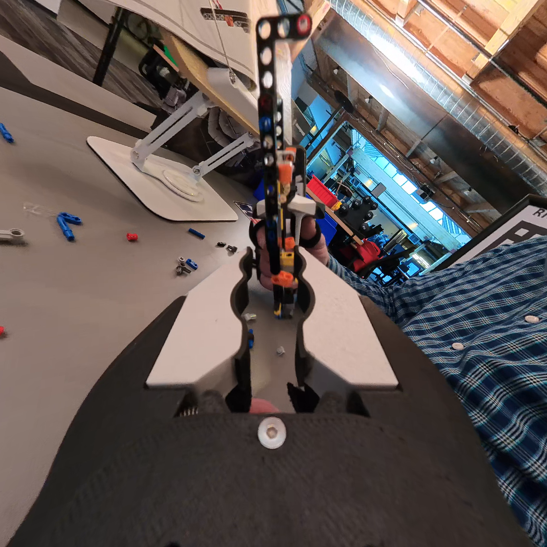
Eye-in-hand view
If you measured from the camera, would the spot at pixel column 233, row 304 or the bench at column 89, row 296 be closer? spot at pixel column 233, row 304
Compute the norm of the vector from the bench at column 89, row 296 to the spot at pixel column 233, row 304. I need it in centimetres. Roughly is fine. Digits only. 14
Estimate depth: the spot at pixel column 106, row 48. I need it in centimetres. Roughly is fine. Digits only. 161
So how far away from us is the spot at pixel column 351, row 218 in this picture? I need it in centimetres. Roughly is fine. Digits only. 200
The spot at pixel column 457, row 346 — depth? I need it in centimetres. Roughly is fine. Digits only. 26
